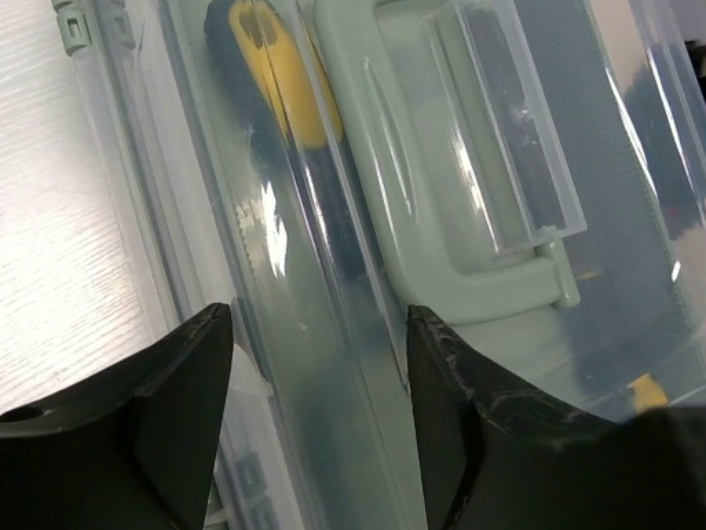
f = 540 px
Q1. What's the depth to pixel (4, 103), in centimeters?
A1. Around 29.6 centimeters

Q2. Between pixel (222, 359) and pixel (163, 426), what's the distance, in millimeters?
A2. Around 42 millimeters

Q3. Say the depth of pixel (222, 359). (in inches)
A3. Around 5.2 inches

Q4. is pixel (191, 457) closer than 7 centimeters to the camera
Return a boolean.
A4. False

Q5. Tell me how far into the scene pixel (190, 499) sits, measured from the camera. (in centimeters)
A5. Around 10.7 centimeters

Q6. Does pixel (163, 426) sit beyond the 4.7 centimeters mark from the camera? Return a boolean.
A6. True

